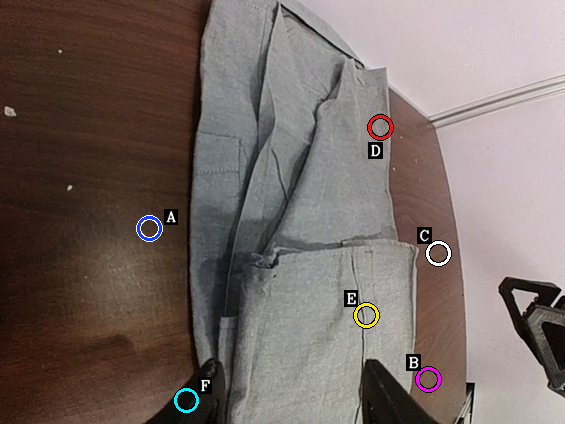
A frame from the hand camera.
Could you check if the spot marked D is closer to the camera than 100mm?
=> No.
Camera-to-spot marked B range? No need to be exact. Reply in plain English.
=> The estimated depth of the spot marked B from the camera is 386mm.
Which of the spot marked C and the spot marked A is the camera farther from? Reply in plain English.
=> Between the spot marked C and the spot marked A, the one lying at greater depth is the spot marked C.
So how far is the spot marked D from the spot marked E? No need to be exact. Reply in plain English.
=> In the real scene, the spot marked D and the spot marked E are separated by 220mm, point to point.
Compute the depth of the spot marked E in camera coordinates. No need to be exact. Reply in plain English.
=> In this image, the depth of the spot marked E is roughly 236mm.
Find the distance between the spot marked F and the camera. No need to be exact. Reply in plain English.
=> From where the picture was taken, the spot marked F is about 65mm away.
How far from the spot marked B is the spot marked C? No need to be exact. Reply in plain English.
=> A straight line from the spot marked C to the spot marked B would be 215mm long.
